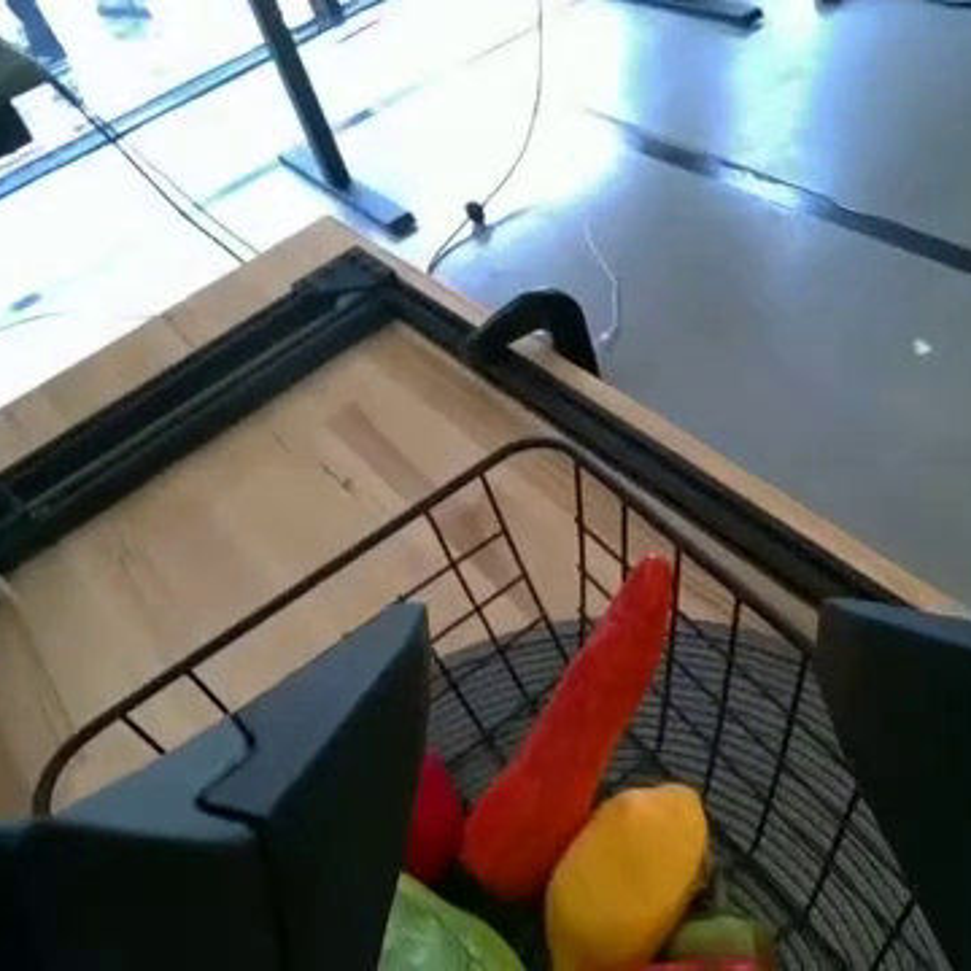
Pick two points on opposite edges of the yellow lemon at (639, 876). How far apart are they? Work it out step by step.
True size ≈ 5.5 cm
Edge pixels: (551, 876), (705, 876)
Size in the image = 705 − 551 = 154 px
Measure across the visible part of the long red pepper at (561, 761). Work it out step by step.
True size ≈ 13.7 cm
Edge pixels: (485, 885), (675, 578)
Size in the image = √((675 − 485)² + (885 − 578)²) = 361 px
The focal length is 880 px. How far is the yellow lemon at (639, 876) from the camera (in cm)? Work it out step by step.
Distance from the camera = focal length × true size / size in the image = 880 × 5.5 / 154 = 31.4 cm
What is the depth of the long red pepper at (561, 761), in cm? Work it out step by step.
Distance from the camera = focal length × true size / size in the image = 880 × 13.7 / 361 = 33.4 cm
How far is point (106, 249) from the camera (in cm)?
271.8
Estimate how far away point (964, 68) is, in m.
2.503
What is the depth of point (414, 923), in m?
0.270
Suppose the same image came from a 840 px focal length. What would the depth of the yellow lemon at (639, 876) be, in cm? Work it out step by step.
Distance from the camera = focal length × true size / size in the image = 840 × 5.5 / 154 = 30.0 cm
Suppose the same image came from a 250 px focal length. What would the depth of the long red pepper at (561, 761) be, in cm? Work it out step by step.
Distance from the camera = focal length × true size / size in the image = 250 × 13.7 / 361 = 9.5 cm
